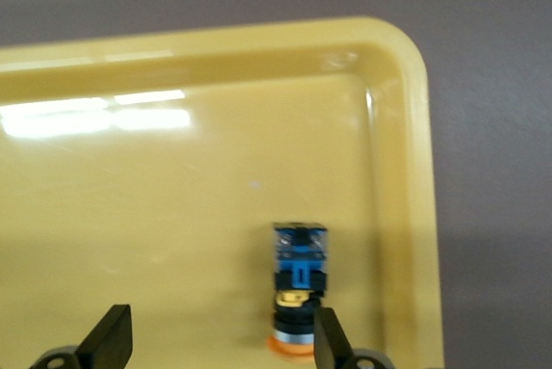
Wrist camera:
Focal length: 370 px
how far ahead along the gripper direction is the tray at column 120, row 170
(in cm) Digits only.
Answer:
8.4
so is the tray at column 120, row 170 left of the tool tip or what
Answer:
Yes.
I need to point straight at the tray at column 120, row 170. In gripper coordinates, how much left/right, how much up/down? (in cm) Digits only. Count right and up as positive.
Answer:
[-7.2, 6.0]
